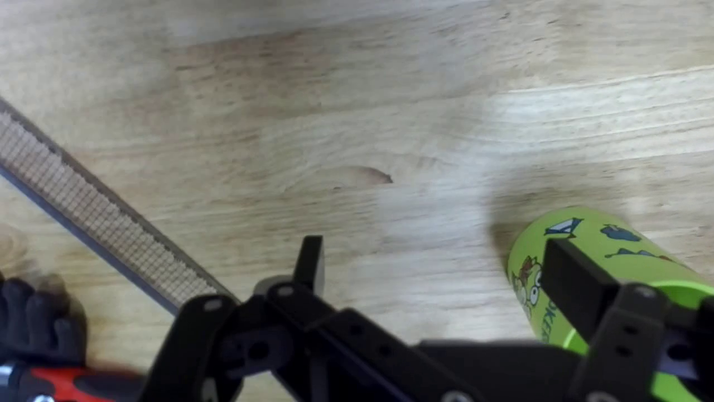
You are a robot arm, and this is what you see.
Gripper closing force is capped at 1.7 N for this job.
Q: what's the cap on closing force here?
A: The closing force is capped at 1.7 N.
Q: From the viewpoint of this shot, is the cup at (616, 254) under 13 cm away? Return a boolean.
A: False
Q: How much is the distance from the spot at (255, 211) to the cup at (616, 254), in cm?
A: 21.7
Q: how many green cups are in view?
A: Just one
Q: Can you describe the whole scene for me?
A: A light wood surface fills most of the view, with a green cup printed with cartoon pictures lying at the lower right. A long strip with a grid-like pattern and dark edges runs diagonally on the left, and a black and red object sits in the lower left corner. Black gripper parts cover much of the bottom edge.
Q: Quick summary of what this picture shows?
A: A wrist camera view over a wooden surface, with black gripper parts at the bottom, a green cartoon-printed cup on the right and a long patterned strip on the left.
